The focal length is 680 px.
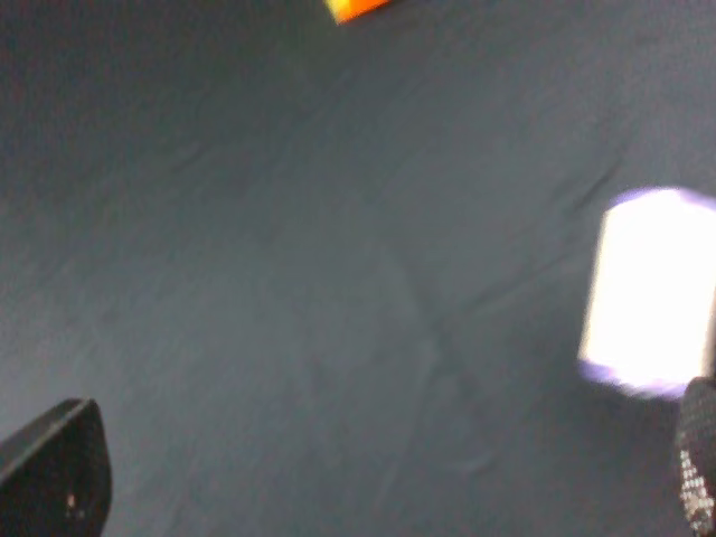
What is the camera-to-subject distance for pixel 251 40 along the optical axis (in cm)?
48.1

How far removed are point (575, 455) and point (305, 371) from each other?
178 millimetres

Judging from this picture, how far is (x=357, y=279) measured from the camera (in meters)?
0.45

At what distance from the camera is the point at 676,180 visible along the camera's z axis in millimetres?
447

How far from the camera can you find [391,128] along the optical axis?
1.530 ft

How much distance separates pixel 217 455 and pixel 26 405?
133 millimetres

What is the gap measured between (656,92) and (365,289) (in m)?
0.23

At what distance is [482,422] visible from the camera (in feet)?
1.43

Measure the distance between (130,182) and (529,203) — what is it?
272 mm

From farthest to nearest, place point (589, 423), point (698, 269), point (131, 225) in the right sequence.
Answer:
point (131, 225) > point (589, 423) > point (698, 269)

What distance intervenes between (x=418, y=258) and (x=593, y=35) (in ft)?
0.63

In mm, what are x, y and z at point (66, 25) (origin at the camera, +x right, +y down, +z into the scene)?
(-207, -171, 491)

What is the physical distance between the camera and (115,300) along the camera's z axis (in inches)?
18.22

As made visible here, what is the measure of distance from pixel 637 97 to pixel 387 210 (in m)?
0.18

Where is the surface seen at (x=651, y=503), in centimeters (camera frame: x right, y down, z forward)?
(18.1, 14.7, 42.2)

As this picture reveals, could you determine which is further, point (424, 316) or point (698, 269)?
point (424, 316)

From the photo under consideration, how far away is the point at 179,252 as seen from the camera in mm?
464

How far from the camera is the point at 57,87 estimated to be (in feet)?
1.59

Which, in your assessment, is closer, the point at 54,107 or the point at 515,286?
the point at 515,286

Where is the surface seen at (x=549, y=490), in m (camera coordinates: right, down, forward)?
(0.120, 0.141, 0.428)

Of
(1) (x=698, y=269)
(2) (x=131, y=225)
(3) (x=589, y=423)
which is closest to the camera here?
(1) (x=698, y=269)

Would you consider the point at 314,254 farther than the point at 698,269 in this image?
Yes

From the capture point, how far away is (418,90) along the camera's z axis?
0.47 metres
